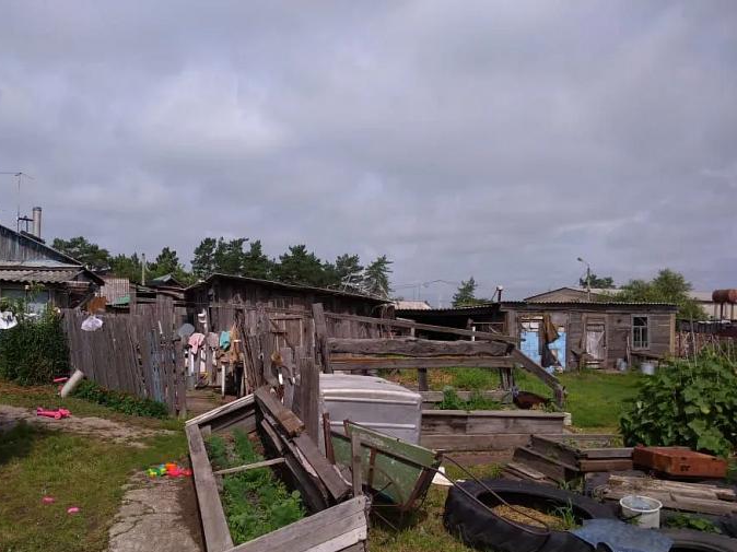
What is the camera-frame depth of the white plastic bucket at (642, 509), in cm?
509.4
